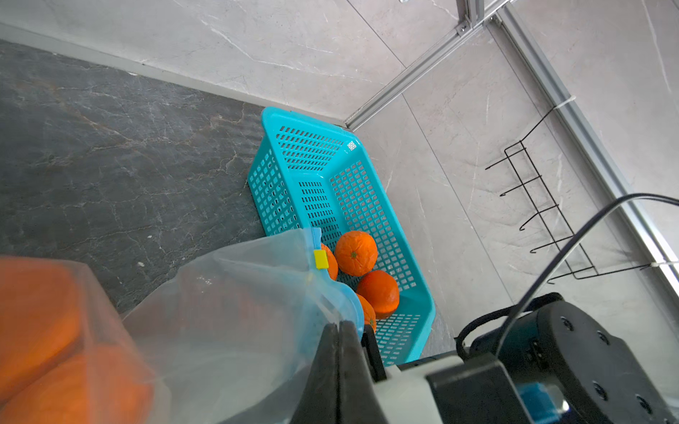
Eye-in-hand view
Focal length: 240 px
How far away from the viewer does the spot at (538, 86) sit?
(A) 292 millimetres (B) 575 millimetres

B

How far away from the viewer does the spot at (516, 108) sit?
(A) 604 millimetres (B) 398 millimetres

A

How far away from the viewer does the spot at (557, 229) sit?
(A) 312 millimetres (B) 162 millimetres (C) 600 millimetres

C

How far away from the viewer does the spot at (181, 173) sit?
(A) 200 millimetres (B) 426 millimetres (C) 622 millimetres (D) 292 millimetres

D

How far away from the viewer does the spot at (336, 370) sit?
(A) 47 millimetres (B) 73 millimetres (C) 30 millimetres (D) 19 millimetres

B

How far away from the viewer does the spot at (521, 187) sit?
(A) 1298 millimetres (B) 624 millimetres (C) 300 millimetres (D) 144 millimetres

B

